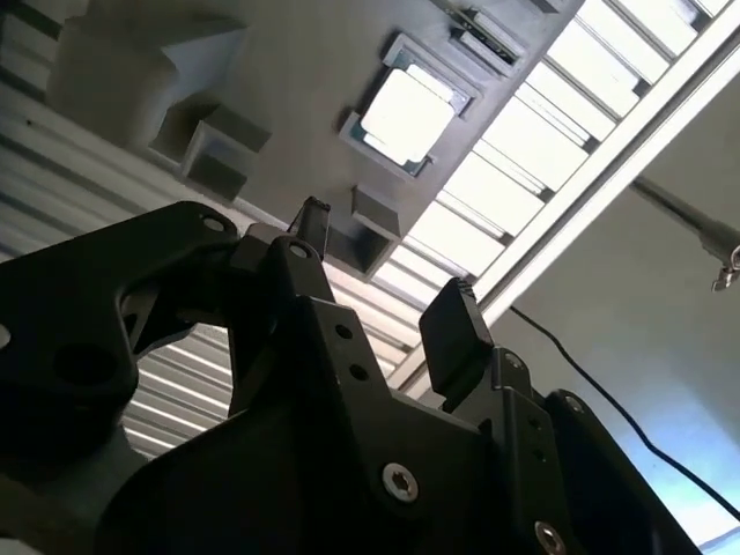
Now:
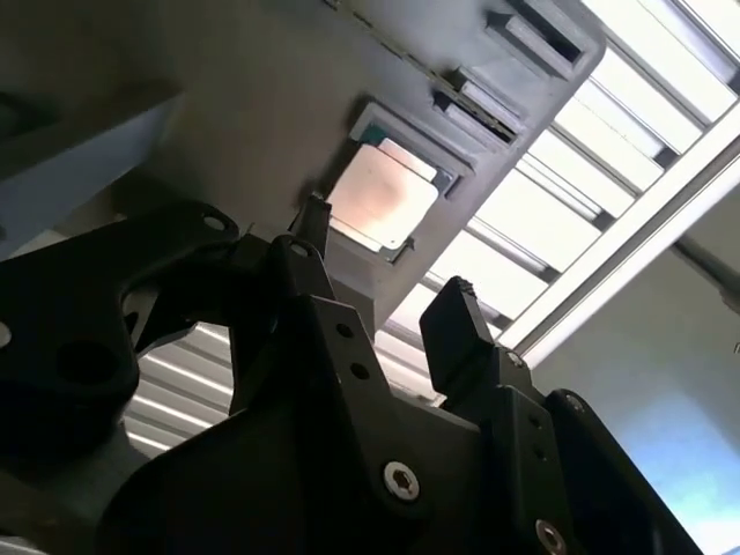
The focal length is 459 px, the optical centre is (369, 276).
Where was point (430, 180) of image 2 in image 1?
[447, 101]
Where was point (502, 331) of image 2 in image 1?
[505, 247]
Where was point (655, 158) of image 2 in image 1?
[632, 90]
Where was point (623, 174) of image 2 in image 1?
[606, 102]
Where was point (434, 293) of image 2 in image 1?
[447, 210]
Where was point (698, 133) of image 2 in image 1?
[666, 65]
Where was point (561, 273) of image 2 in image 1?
[555, 192]
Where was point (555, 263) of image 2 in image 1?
[550, 183]
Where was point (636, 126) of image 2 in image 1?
[615, 60]
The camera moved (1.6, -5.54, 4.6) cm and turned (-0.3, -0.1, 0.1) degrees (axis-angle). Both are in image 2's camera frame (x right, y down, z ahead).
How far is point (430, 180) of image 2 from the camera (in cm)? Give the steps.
Same point in image 1: (447, 101)
Lens distortion: small
With the camera's turn undone = (447, 101) rotated by (0.3, 0.1, -0.1) degrees = (448, 98)
Shift in y = 98 − 180 = -82 px
Pixels from centre = 98 − 276 = -178 px
Depth = (focal length × move down − pixels from centre × move ahead) ÷ shift = (459 × (-5.54) − (-178) × 4.6) ÷ (-82) = (-2542.86 − (-818.8)) ÷ (-82) = -1724.06 ÷ (-82) = 21.0 cm
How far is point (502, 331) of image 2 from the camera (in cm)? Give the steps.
Same point in image 1: (505, 247)
Lens distortion: small
With the camera's turn undone = (505, 247) rotated by (0.3, 0.1, -0.1) degrees = (506, 244)
Shift in y = 244 − 331 = -87 px
Pixels from centre = 244 − 276 = -32 px
Depth = (focal length × move down − pixels from centre × move ahead) ÷ shift = (459 × (-5.54) − (-32) × 4.6) ÷ (-87) = (-2542.86 − (-147.2)) ÷ (-87) = -2395.66 ÷ (-87) = 27.5 cm
